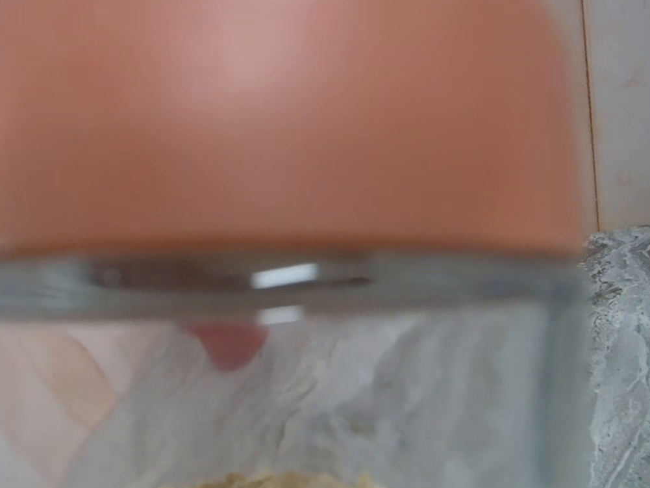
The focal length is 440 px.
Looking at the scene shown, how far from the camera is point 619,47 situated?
1.662 feet

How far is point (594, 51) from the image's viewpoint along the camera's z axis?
1.672ft

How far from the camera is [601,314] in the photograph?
0.426m

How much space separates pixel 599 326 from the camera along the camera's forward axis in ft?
1.363
